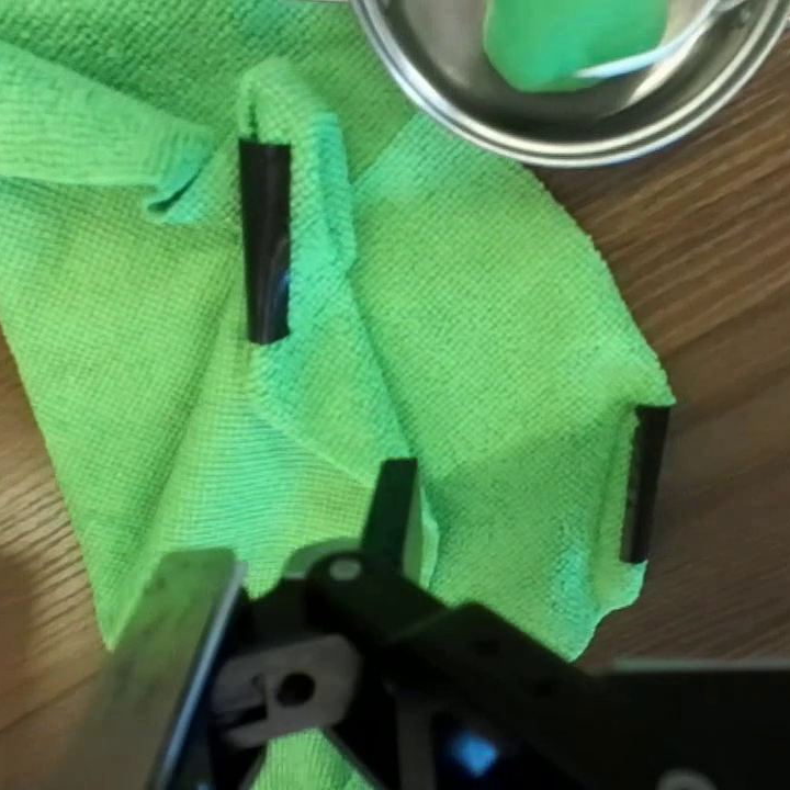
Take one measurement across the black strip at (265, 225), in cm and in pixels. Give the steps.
Real size ≈ 4.8 cm
Edge pixels: (265, 145), (265, 343)
Size in the image = 343 − 145 = 198 px
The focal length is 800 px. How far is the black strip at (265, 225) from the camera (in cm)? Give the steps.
Depth = focal length × real size / size in the image = 800 × 4.8 / 198 = 19.4 cm
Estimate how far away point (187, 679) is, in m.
0.09
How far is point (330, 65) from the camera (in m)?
0.20
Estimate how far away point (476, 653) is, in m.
0.09
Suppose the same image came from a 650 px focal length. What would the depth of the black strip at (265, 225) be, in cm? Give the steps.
Depth = focal length × real size / size in the image = 650 × 4.8 / 198 = 15.8 cm
